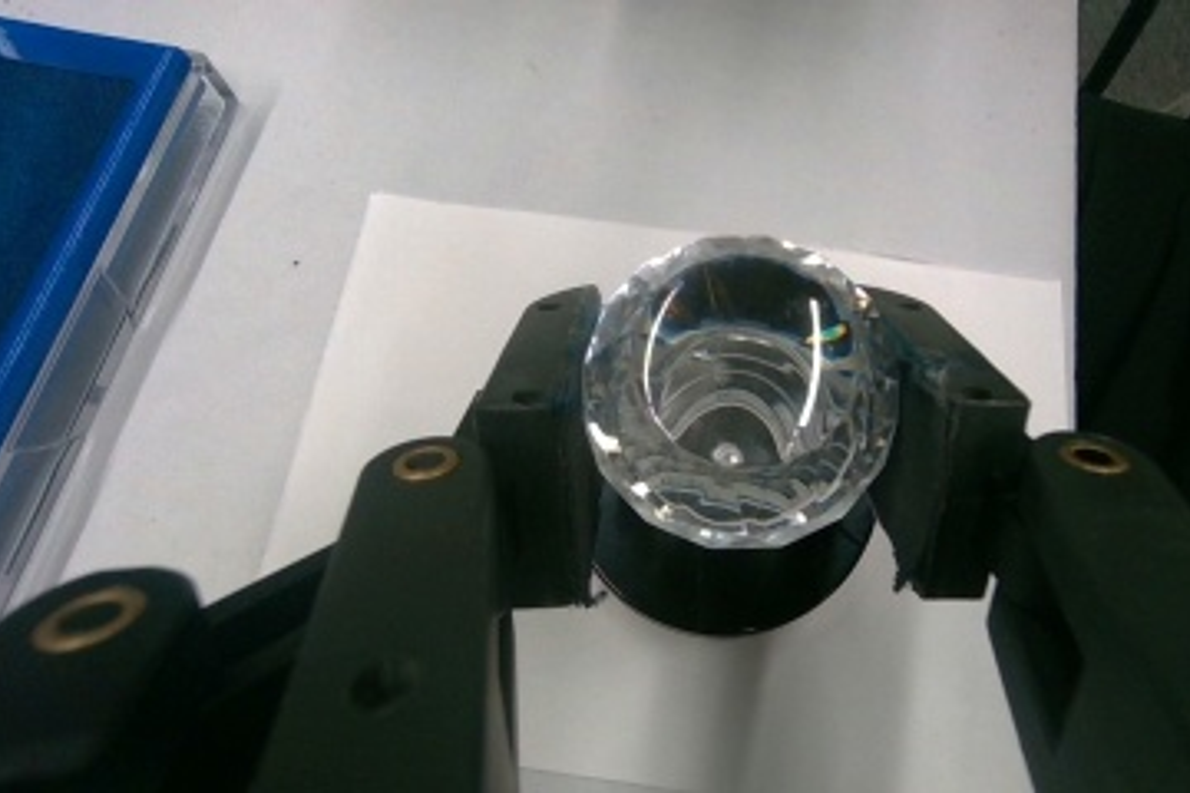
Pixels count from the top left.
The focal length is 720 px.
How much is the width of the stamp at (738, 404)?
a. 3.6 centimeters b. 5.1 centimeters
a

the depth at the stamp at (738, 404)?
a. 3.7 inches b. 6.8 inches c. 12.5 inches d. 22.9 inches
a

